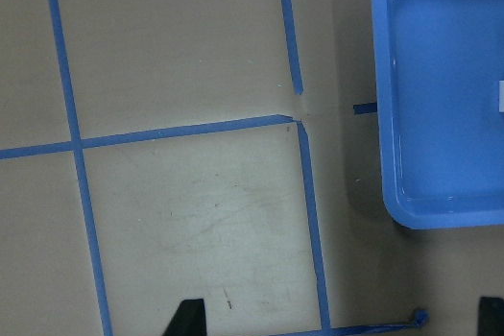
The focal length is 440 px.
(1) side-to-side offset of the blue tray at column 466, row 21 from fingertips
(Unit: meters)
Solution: 0.148 right
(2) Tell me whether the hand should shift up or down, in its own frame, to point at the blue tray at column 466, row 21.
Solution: up
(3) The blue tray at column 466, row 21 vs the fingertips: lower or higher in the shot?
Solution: higher
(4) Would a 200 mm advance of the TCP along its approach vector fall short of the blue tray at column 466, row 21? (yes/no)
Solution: yes
